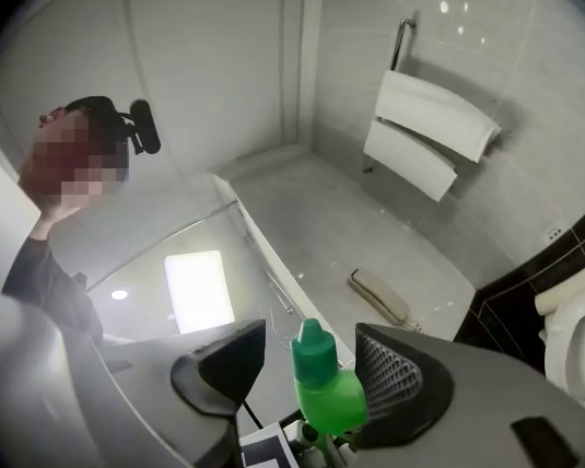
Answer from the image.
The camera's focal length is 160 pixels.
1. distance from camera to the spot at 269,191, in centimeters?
It's about 81.3cm away.
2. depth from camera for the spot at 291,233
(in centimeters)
Somewhere near 65.5cm.
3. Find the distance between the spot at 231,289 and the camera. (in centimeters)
Its depth is about 108.7cm.
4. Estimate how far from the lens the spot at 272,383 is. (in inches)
About 28.5in.
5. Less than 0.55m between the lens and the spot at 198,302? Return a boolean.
False
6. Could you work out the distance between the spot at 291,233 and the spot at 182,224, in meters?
Best guess: 0.773m.
